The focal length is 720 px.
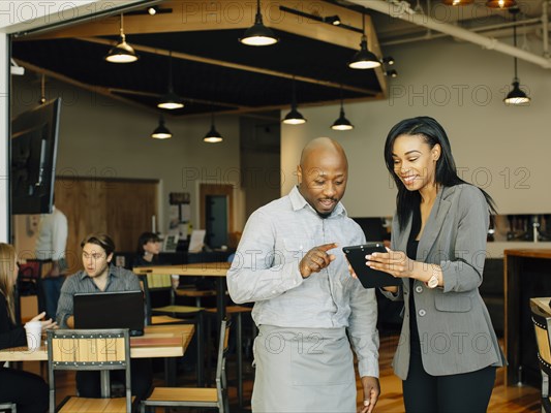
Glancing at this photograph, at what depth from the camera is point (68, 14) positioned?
4.60 metres

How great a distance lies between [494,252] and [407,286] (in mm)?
7907

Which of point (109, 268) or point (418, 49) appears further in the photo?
point (418, 49)

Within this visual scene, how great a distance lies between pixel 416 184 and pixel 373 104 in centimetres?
869

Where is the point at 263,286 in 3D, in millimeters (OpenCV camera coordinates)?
(-38, 245, 2206)

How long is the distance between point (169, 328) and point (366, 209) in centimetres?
687

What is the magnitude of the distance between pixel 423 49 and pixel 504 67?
4.09 feet

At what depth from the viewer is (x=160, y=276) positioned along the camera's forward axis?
719 cm

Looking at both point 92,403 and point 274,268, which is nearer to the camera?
point 274,268

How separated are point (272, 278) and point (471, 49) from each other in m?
8.63

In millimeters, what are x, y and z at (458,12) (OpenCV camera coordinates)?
(2234, -2366, 8765)

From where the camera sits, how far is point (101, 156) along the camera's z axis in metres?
12.1

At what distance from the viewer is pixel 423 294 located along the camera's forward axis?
232 centimetres

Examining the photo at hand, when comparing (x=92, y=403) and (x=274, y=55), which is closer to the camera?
(x=92, y=403)

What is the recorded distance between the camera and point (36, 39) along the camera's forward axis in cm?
720

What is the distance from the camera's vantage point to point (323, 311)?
89.8 inches

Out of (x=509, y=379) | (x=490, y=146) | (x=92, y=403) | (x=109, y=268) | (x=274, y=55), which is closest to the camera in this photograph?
(x=92, y=403)

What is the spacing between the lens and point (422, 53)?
10.4m

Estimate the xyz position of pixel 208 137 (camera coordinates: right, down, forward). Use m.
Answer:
(-1.07, -1.09, 11.48)

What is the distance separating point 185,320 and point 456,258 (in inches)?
147

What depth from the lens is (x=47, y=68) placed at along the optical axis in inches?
352

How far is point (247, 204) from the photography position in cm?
1580

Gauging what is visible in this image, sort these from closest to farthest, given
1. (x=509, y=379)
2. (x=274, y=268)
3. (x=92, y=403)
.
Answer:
(x=274, y=268) < (x=92, y=403) < (x=509, y=379)
